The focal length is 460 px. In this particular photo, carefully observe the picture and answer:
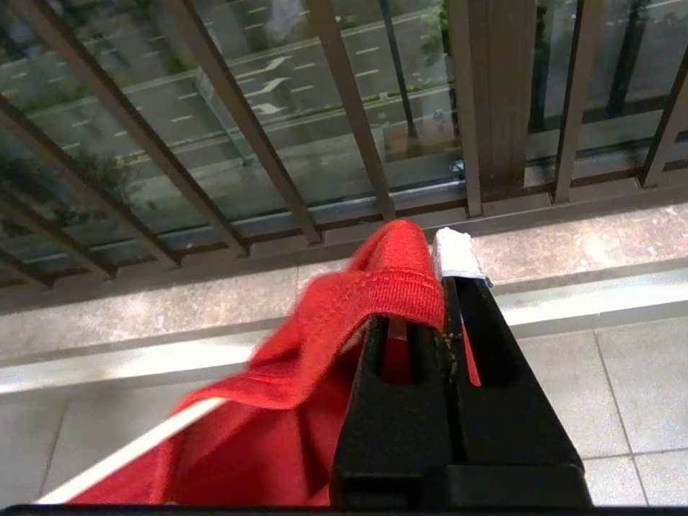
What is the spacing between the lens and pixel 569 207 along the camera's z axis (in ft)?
2.066

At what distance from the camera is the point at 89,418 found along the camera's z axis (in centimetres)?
111.7

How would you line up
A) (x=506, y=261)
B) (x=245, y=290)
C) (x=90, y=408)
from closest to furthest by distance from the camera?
(x=506, y=261), (x=245, y=290), (x=90, y=408)

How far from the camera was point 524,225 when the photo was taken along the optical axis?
676 millimetres

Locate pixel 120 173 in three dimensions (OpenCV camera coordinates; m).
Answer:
(-0.311, -0.119, 0.683)

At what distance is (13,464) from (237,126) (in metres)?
1.020

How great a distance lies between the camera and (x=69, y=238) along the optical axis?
77.7 cm

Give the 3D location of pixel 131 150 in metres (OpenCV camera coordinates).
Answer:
(-0.280, -0.143, 0.645)

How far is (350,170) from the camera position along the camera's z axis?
0.688 m

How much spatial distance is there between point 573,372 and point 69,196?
2.986 feet

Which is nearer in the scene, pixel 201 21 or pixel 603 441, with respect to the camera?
pixel 201 21

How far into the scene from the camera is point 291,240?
76.9cm

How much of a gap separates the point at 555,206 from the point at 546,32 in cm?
24.7

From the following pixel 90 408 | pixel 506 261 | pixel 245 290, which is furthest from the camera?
pixel 90 408

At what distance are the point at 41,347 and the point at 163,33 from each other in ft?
2.205

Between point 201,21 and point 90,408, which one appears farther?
point 90,408

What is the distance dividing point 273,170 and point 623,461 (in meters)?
0.755

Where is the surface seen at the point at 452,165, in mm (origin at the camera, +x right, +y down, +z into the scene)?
(163, -138, 677)

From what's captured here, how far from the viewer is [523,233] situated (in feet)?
2.186

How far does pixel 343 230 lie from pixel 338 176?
0.284ft

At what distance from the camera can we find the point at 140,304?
877 millimetres

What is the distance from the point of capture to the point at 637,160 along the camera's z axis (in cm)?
59.7
